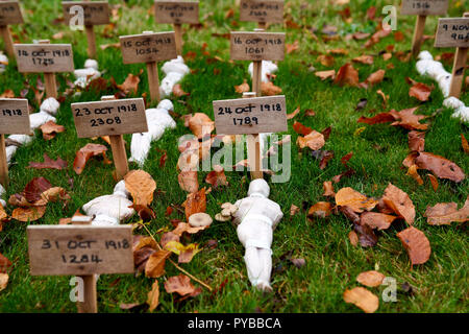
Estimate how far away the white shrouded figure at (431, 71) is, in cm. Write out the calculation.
Edge pixels: (418, 56), (450, 86)
Real size ≈ 33.6 cm
Size in the image = √((450 − 418)² + (86 − 56)²) = 44 px
Focal length ≈ 430 px
Depth = focal length × real size ÷ size in the image = 430 × 33.6 ÷ 44 = 328.4 cm
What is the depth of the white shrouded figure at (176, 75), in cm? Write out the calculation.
Edge pixels: (186, 64), (160, 95)
Real size ≈ 31.7 cm
Size in the image = √((186 − 160)² + (95 − 64)²) = 40 px
Depth = focal length × real size ÷ size in the image = 430 × 31.7 ÷ 40 = 340.8 cm
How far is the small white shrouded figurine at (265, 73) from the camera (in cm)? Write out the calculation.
Edge pixels: (247, 70), (278, 70)
Real size ≈ 24.3 cm
Size in the image = 278 − 247 = 31 px
Depth = focal length × real size ÷ size in the image = 430 × 24.3 ÷ 31 = 337.1 cm
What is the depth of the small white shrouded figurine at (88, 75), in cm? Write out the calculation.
Edge pixels: (73, 83), (98, 64)
Real size ≈ 24.0 cm
Size in the image = √((98 − 73)² + (83 − 64)²) = 31 px
Depth = focal length × real size ÷ size in the image = 430 × 24.0 ÷ 31 = 332.9 cm
